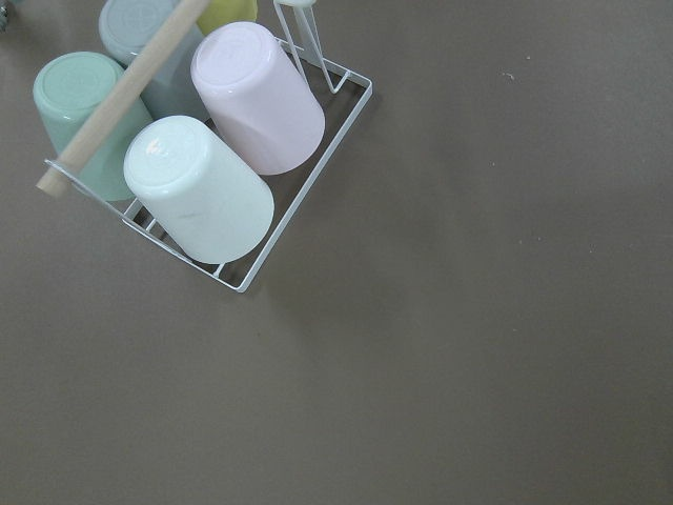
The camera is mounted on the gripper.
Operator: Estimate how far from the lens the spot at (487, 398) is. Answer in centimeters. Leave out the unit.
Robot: 37.7
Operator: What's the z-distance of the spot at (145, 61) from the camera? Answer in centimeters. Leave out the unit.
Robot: 29.1
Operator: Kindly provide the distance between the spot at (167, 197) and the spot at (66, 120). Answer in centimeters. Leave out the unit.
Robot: 8.7
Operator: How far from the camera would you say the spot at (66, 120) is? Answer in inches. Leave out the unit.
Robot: 11.7
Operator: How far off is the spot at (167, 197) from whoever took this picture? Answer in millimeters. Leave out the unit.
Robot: 278
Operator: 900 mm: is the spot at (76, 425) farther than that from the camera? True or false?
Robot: false
